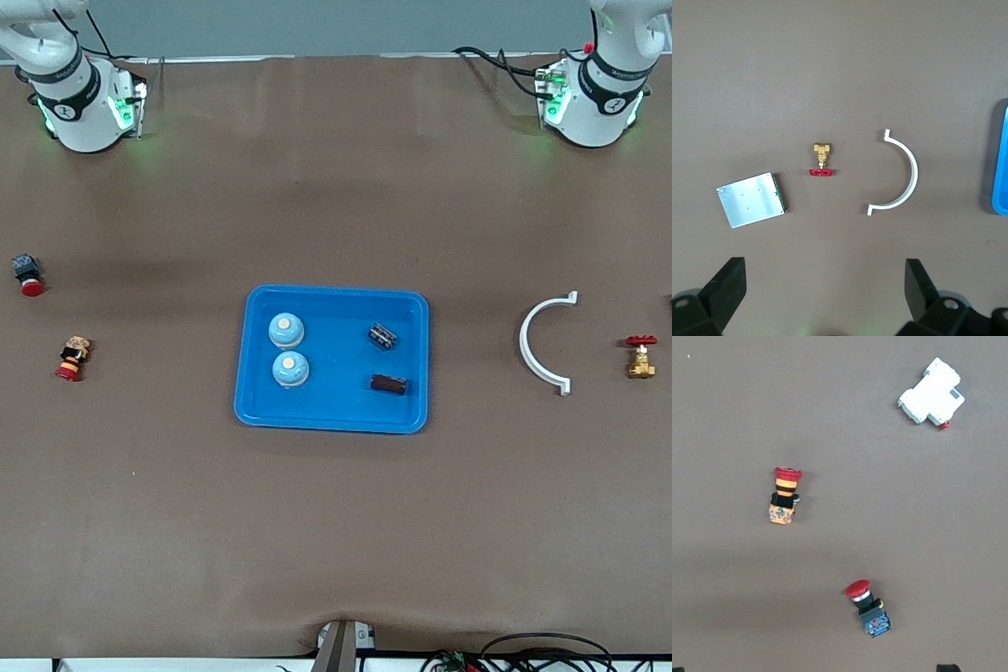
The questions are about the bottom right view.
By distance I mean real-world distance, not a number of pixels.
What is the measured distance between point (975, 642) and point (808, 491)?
33.6 centimetres

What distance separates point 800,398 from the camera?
2.003 ft

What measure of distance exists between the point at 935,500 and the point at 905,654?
0.239 meters

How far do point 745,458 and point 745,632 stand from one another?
10.35 inches

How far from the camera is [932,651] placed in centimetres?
63.4

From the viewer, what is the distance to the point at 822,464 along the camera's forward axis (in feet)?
2.024

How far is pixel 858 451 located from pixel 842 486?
55 mm

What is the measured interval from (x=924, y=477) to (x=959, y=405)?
0.110 metres

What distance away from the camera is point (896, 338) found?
0.598m

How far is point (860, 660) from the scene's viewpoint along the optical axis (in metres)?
0.640

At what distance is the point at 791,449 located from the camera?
0.617 metres

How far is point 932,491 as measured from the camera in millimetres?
614

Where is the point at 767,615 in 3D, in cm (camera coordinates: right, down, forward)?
(-10.9, 16.9, 63.9)

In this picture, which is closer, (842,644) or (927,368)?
(927,368)

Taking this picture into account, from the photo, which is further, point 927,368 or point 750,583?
point 750,583

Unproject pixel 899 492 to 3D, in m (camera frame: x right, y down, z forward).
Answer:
(0.086, -0.016, 0.617)

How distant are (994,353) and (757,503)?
0.395m

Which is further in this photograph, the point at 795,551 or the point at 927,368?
the point at 795,551

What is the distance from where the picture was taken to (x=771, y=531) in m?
0.628

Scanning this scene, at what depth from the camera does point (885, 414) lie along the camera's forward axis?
1.995 feet

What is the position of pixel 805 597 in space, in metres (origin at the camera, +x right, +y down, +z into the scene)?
(-0.052, 0.141, 0.634)
